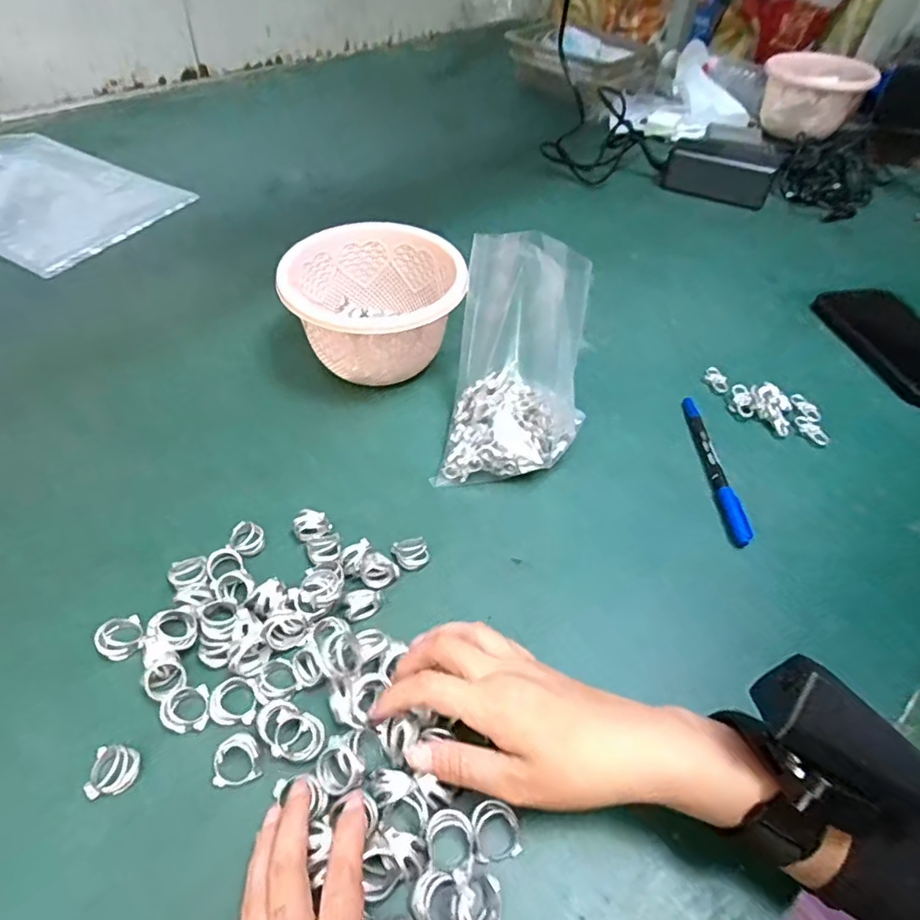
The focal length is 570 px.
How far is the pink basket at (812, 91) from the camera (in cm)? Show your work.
Edges: (765, 81), (878, 81)
Real size across the line of sight ≈ 16.7 cm
Size in pixels = 878 − 765 = 113 px
Distance from the camera = focal length × real size / size in pixels = 570 × 16.7 / 113 = 84.2 cm
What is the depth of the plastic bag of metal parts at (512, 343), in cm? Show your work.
Edges: (543, 233), (504, 480)
Real size across the line of sight ≈ 18.1 cm
Size in pixels = √((543 − 504)² + (480 − 233)²) = 250 px
Distance from the camera = focal length × real size / size in pixels = 570 × 18.1 / 250 = 41.3 cm
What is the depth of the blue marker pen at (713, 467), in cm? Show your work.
Edges: (686, 397), (745, 547)
Real size across the line of sight ≈ 12.3 cm
Size in pixels = √((745 − 686)² + (547 − 397)²) = 161 px
Distance from the camera = focal length × real size / size in pixels = 570 × 12.3 / 161 = 43.5 cm
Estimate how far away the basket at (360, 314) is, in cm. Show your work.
Edges: (275, 284), (468, 284)
Real size across the line of sight ≈ 16.7 cm
Size in pixels = 468 − 275 = 193 px
Distance from the camera = focal length × real size / size in pixels = 570 × 16.7 / 193 = 49.3 cm
